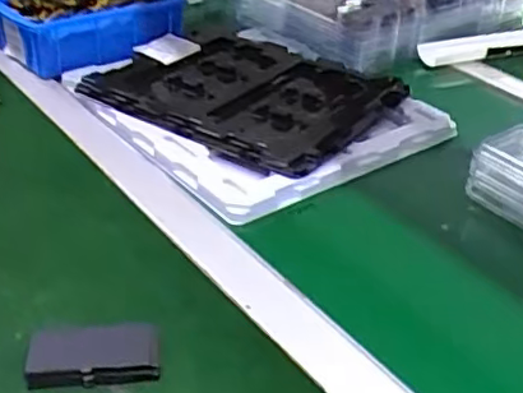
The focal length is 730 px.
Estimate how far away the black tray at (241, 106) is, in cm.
73.5
